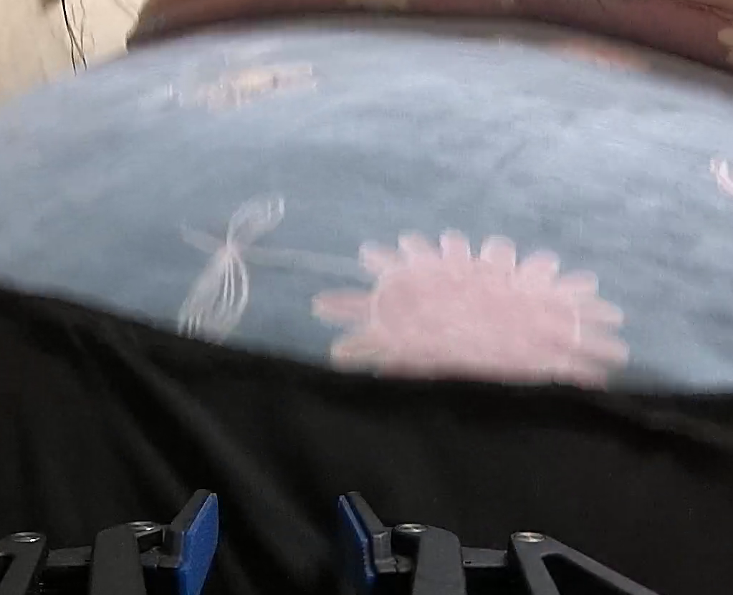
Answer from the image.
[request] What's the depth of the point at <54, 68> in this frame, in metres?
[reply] approx. 1.502m
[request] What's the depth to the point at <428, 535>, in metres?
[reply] approx. 0.092m
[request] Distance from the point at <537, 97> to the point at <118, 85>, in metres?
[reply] approx. 0.618m
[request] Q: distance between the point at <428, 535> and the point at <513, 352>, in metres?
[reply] approx. 0.147m
